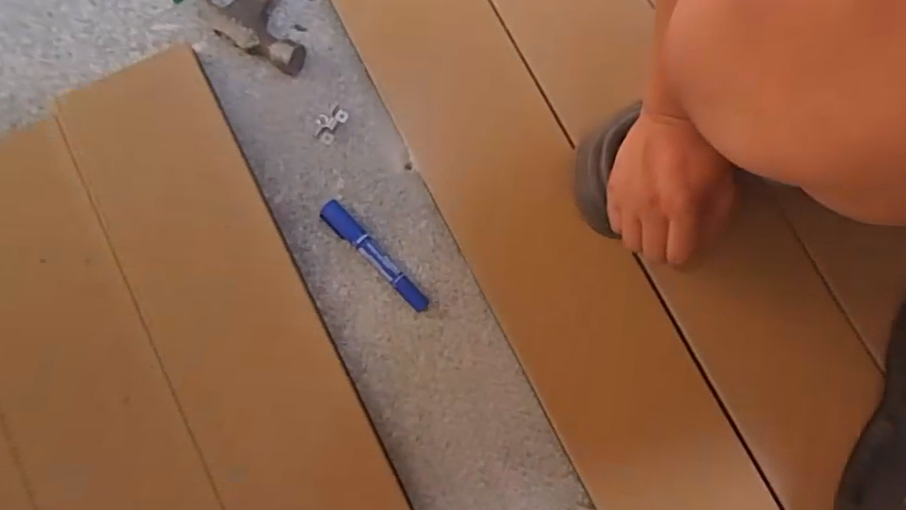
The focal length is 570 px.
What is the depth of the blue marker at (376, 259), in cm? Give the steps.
Edges: (324, 204), (427, 307)
Actual size parallel to the image plane ≈ 14.5 cm
Size in pixels = sqrt((427 - 324)^2 + (307 - 204)^2) = 146 px
Depth = focal length * actual size / size in pixels = 570 * 14.5 / 146 = 56.6 cm
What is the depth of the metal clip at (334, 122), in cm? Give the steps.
Edges: (340, 106), (318, 139)
Actual size parallel to the image plane ≈ 4.2 cm
Size in pixels = sqrt((340 - 318)^2 + (139 - 106)^2) = 40 px
Depth = focal length * actual size / size in pixels = 570 * 4.2 / 40 = 59.9 cm
